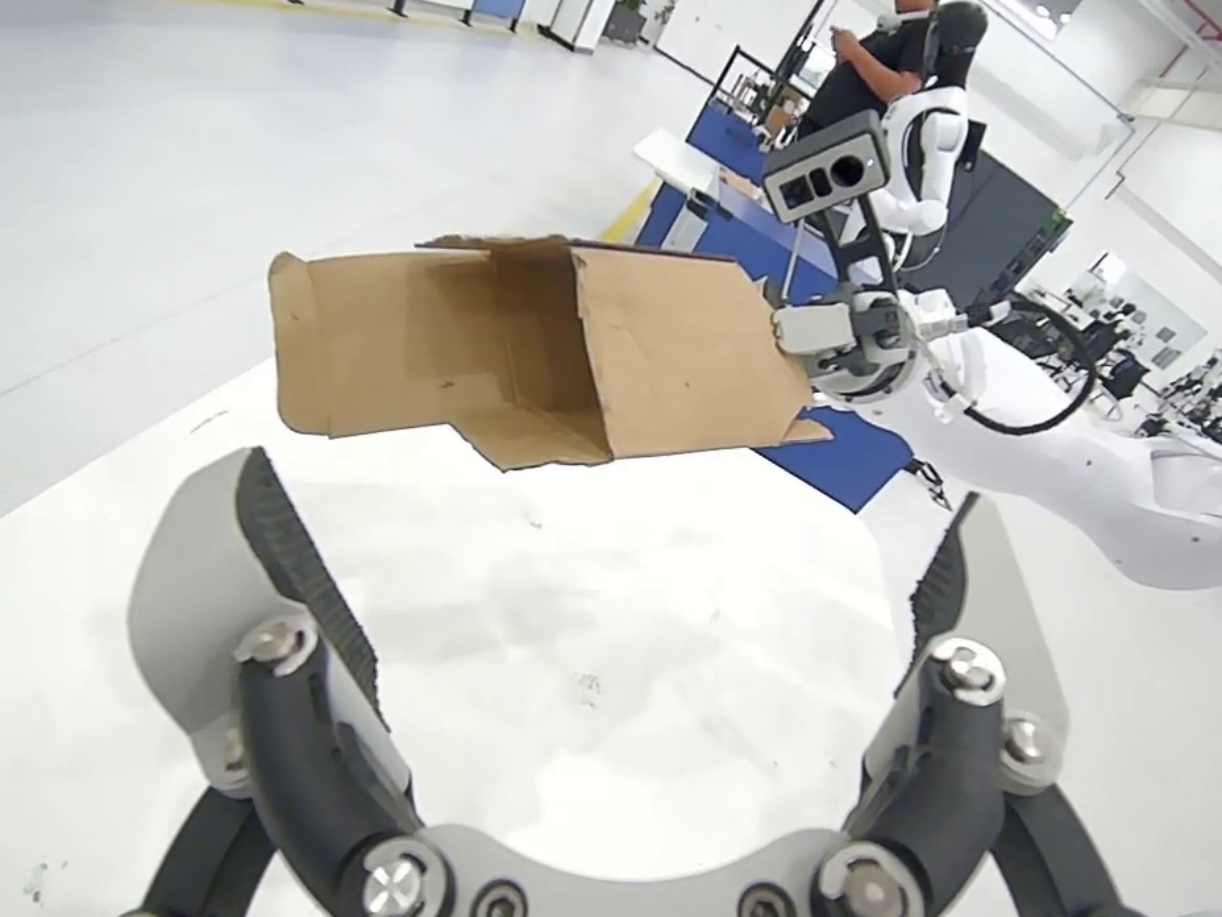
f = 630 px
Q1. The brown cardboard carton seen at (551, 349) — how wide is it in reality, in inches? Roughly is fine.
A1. 3 in

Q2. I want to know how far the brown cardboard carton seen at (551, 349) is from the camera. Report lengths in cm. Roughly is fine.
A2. 24 cm

